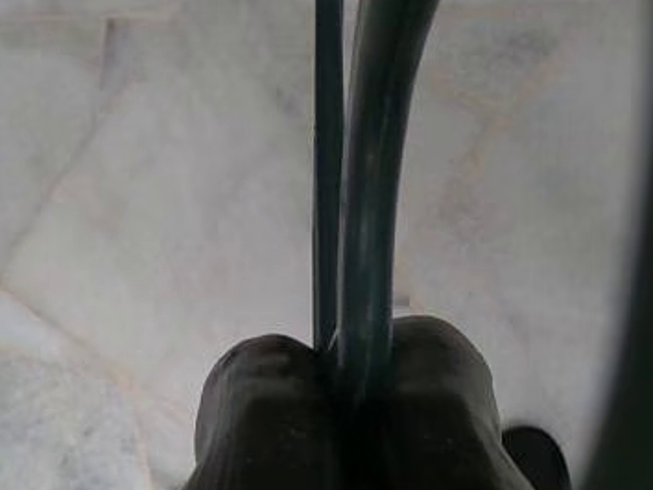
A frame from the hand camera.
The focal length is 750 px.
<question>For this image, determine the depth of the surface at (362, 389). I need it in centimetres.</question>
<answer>around 8.1 cm</answer>
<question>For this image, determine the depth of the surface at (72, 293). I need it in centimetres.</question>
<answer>around 71.6 cm</answer>
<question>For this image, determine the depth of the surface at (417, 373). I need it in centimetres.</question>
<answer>around 8.2 cm</answer>
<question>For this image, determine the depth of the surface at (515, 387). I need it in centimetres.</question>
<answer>around 65.2 cm</answer>
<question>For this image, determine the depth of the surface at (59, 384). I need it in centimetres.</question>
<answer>around 70.5 cm</answer>
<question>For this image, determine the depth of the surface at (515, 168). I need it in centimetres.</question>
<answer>around 68.3 cm</answer>
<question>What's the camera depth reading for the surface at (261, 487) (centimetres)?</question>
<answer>around 6.3 cm</answer>
